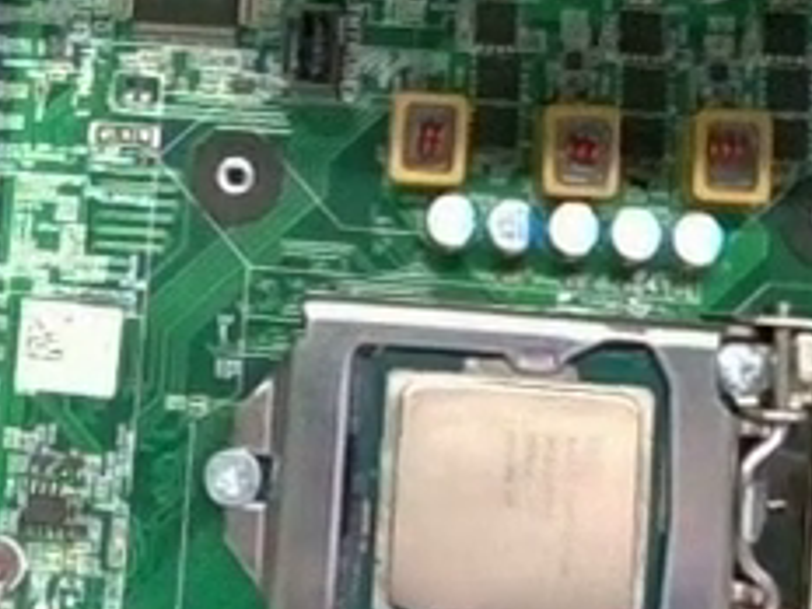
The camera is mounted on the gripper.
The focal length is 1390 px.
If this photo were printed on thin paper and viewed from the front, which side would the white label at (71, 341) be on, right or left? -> left
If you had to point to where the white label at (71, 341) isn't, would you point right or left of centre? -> right
